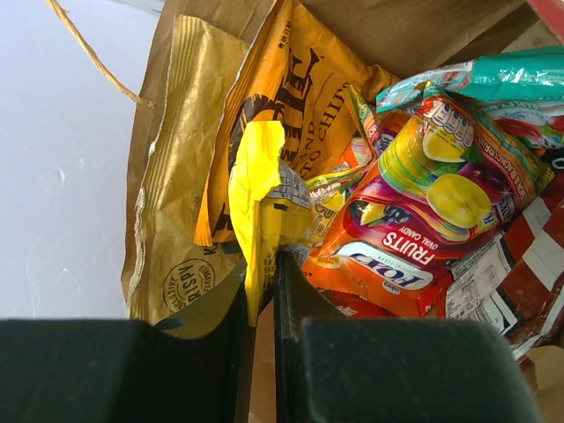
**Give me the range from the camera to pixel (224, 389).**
6.7cm.

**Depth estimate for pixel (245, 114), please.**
22.3cm.

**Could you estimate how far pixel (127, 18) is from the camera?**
45.4cm.

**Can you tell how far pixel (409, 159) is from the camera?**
21.1cm.

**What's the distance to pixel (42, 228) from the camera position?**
28.9cm.

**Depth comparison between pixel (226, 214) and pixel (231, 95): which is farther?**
Pixel (226, 214).

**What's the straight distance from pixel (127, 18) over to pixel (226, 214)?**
37.2cm.

